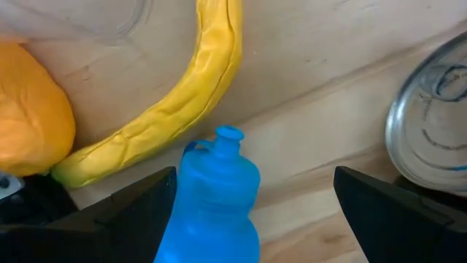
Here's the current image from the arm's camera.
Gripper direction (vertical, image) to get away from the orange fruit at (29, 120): down.
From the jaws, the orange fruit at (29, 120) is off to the left as seen in the photo.
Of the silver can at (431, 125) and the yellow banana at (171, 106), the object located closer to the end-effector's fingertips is the yellow banana.
